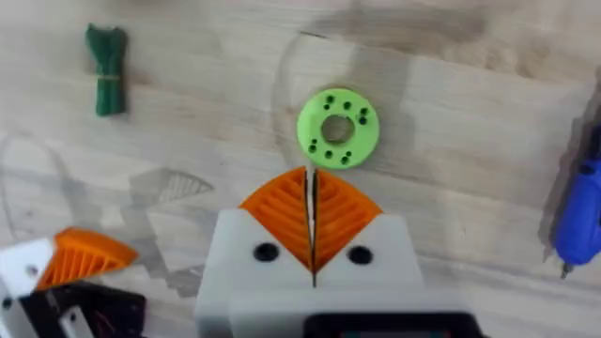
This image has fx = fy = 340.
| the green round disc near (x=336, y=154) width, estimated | 88 mm |
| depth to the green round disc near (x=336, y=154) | 379 mm |
